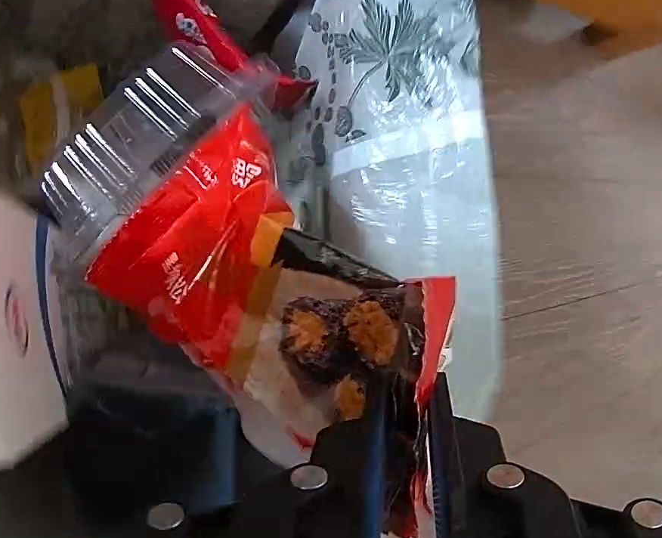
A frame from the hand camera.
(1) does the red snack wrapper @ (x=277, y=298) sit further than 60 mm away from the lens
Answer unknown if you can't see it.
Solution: yes
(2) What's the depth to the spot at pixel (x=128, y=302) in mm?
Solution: The distance between the lens and the spot at pixel (x=128, y=302) is 139 mm.
